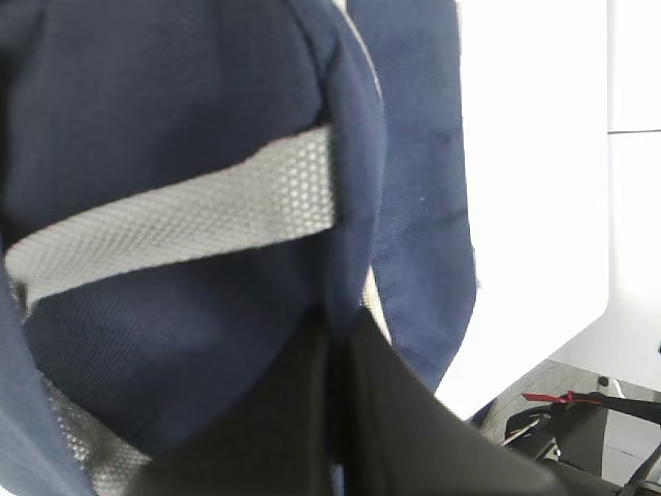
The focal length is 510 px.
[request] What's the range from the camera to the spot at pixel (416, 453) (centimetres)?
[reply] 6.3 centimetres
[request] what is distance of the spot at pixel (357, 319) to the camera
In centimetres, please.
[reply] 11.0 centimetres
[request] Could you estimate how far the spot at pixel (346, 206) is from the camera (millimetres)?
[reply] 109 millimetres
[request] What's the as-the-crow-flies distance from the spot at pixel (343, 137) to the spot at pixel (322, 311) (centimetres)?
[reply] 3.8 centimetres
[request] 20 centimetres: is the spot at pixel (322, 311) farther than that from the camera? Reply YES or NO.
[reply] NO
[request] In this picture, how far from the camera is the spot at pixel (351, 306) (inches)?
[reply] 4.3 inches
